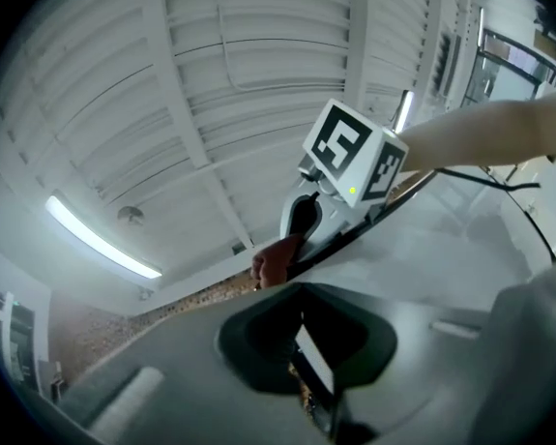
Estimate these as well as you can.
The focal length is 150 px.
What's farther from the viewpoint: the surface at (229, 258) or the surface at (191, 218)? the surface at (229, 258)
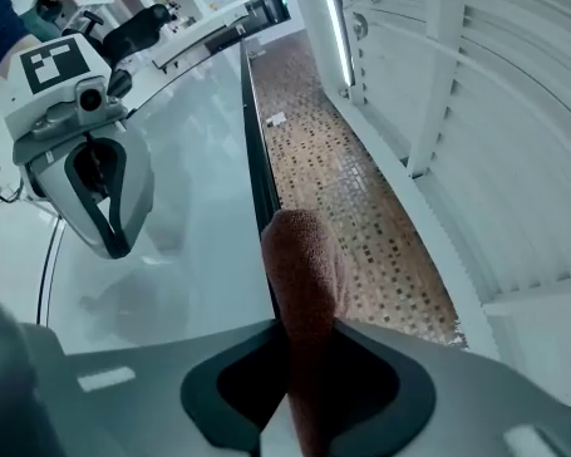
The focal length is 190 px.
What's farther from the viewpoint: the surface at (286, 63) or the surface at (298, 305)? the surface at (286, 63)
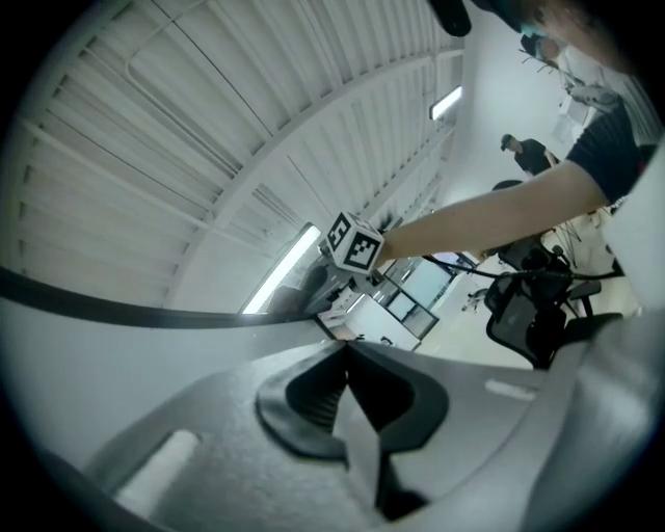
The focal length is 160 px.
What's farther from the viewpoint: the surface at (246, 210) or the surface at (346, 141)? the surface at (346, 141)
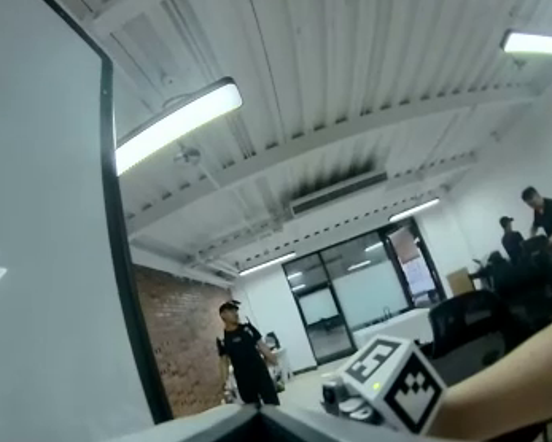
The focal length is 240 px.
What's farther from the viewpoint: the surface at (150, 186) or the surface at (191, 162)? the surface at (150, 186)
